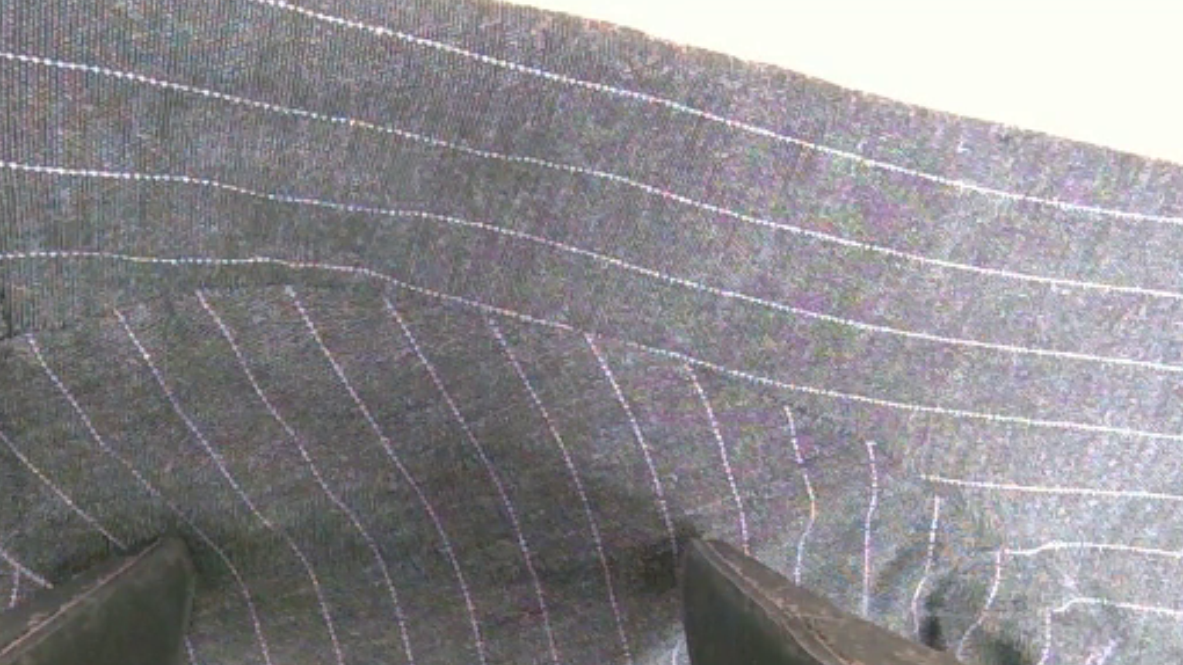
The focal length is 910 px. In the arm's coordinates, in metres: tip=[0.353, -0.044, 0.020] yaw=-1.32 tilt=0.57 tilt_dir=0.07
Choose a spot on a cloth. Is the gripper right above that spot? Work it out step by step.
Cloth: at (423, 300)
Spot straight below the gripper: (432, 556)
Gap right in the image ≈ 0.000 m
Gap up in the image ≈ 0.042 m
Image right, in the arm's axes = (cos(yaw), sin(yaw)) = (cos(-1.32), sin(-1.32)) = (0.248, -0.969)
Image up, in the arm's axes = (-sin(yaw), cos(yaw)) = (0.969, 0.248)
Move = gap right * image right + gap up * image up = 0.000 * (0.248, -0.969) + 0.042 * (0.969, 0.248) = (0.041, 0.010) m
New position = tip + move = (0.353, -0.044) + (0.041, 0.010) = (0.394, -0.034) m
Length of the move = sqrt(0.041^2 + 0.010^2) = 0.042 m
Lined up (within 0.02 m)? 0.042 >= 0.02, so no
